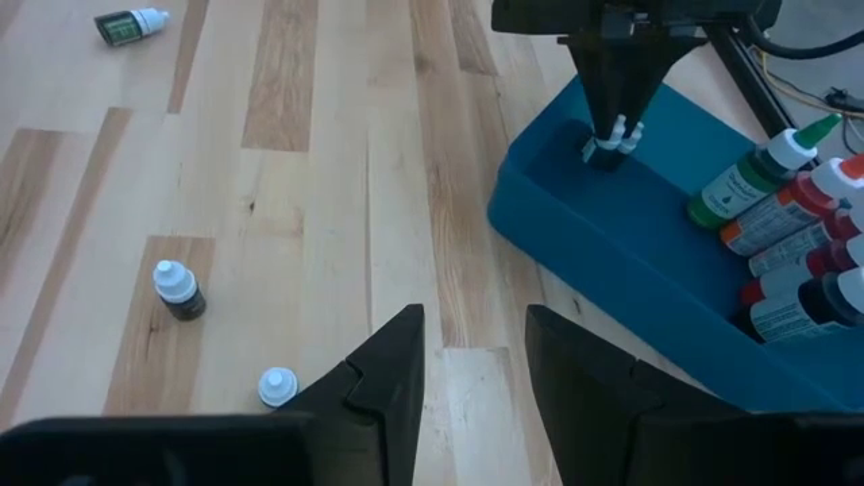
How far to the left or right of where the gripper is pointing is the dark bottle seen at x=176, y=284?
A. right by 13.6 centimeters
B. left by 13.6 centimeters

B

Are my finger tips less than 7.7 centimeters off from the white cap seen at x=277, y=384?
A. Yes
B. No

B

If the hand keeps moving straight where it points, how far until the fingertips are level with the dark bottle seen at x=176, y=284?
A. 9.7 centimeters
B. 45.5 centimeters
C. 4.5 centimeters
D. 21.0 centimeters

A

